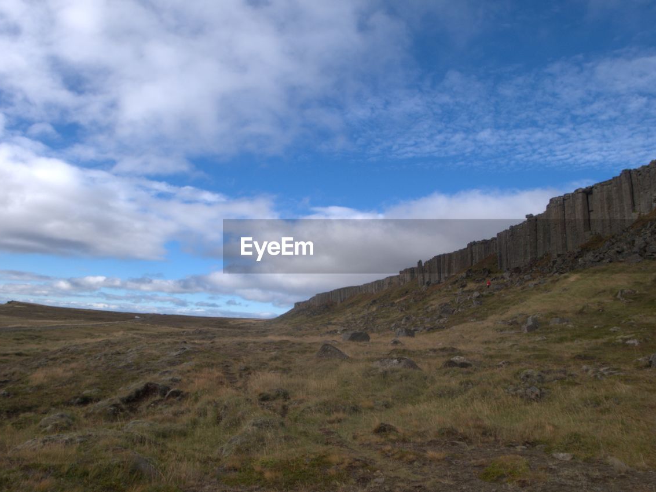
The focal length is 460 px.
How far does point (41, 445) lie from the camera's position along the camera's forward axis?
28.3 ft

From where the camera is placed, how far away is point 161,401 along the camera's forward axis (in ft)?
47.0

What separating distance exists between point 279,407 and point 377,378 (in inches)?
156

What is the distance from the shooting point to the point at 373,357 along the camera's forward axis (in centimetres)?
2044

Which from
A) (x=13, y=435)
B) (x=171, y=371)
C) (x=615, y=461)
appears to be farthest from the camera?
(x=171, y=371)

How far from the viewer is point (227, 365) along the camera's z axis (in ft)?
68.1

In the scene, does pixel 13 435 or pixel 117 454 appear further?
pixel 13 435

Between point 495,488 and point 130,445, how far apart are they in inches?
268

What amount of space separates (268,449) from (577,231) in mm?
43708

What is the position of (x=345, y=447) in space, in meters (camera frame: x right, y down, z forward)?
(0.36, 4.16, 9.41)

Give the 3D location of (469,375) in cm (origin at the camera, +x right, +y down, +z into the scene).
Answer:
(475, 435, 1519)

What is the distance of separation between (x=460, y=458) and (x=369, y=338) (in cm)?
2524

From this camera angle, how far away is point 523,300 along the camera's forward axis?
36.8m

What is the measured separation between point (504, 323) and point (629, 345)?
39.4 feet

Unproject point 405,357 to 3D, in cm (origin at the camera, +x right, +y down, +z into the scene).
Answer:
(326, 468, 1910)

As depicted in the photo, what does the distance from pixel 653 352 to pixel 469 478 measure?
13949 mm

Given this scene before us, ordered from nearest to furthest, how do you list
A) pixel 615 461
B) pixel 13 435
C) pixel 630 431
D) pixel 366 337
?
pixel 615 461, pixel 630 431, pixel 13 435, pixel 366 337

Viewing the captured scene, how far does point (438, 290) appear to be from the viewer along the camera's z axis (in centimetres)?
6118

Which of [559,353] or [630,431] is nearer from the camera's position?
[630,431]

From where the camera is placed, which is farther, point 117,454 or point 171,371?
point 171,371

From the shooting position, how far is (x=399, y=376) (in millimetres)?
15545

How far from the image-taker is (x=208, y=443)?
10050mm

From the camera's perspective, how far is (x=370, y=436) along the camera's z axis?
1005 cm
